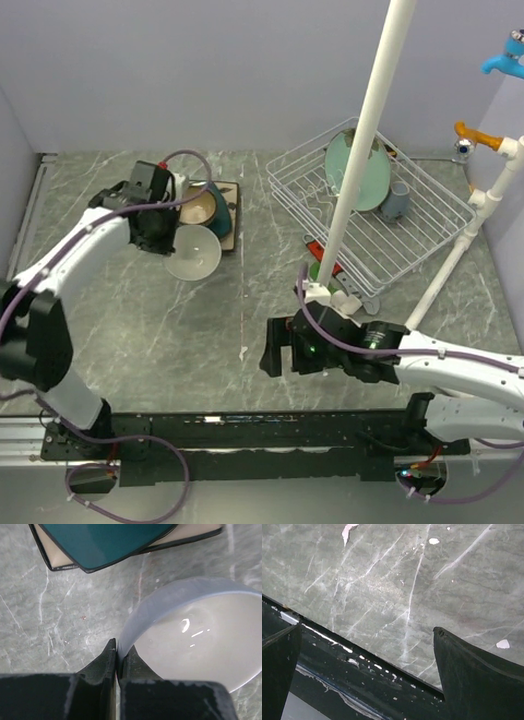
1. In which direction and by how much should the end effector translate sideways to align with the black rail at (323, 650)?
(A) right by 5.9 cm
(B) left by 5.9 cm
(B) left by 5.9 cm
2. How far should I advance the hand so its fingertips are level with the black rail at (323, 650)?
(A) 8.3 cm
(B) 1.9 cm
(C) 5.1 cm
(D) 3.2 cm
(C) 5.1 cm
